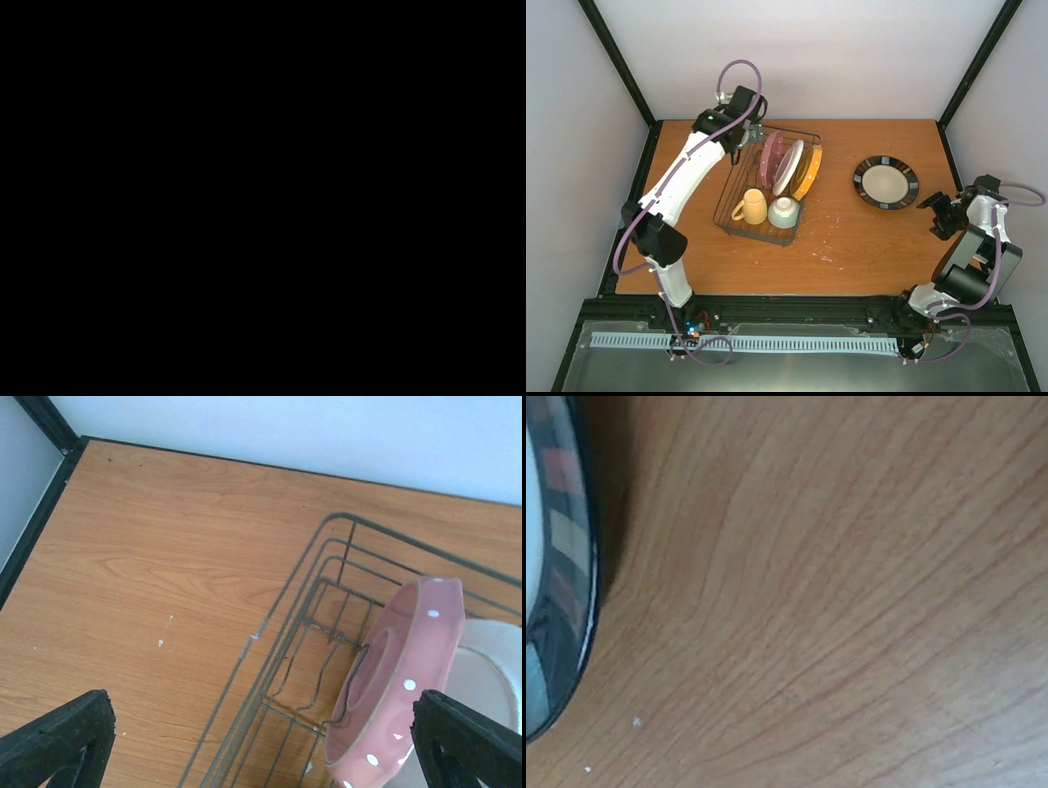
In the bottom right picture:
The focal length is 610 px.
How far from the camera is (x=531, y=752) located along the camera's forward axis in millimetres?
250

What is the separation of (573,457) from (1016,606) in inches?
4.40

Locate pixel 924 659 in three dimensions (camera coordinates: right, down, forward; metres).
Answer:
(0.035, 0.017, 0.157)

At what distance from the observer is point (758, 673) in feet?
0.60

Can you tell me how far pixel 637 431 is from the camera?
17.3cm

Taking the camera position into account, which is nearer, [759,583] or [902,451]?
[902,451]

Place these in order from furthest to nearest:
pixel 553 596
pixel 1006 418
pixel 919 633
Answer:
pixel 553 596 > pixel 919 633 > pixel 1006 418

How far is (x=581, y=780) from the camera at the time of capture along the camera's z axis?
0.789 ft

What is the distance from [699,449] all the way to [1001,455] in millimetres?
77

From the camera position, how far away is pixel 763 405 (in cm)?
15.4

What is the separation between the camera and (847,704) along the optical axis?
17.2cm

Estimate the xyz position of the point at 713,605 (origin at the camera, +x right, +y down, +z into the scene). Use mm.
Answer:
(-22, 4, 181)

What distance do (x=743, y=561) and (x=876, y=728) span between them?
5.9 cm

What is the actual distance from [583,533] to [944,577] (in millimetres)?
92

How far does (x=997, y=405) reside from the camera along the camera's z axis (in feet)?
0.43

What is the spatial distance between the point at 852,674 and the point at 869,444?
6.1 centimetres

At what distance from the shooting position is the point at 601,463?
7.18 inches

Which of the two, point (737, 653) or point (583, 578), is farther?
point (737, 653)

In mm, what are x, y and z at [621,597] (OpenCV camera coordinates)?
(-54, 2, 196)

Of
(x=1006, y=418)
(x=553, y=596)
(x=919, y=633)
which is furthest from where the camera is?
(x=553, y=596)

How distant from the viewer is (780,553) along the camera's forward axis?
0.17 m
